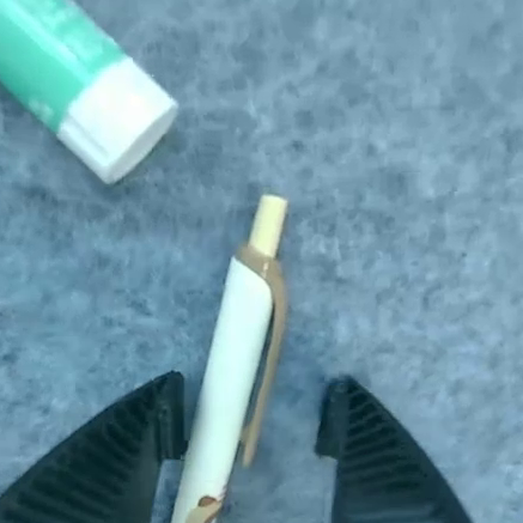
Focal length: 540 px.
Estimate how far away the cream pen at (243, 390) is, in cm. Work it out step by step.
Real size ≈ 1.5 cm
Edges: (203, 381), (266, 396)
Size in the image = √((266 - 203)² + (396 - 381)²) = 65 px
Depth = focal length · real size / size in the image = 540 · 1.5 / 65 = 12.5 cm
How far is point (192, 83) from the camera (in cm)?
10.9
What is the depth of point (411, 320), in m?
0.118
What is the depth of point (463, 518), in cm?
8.3
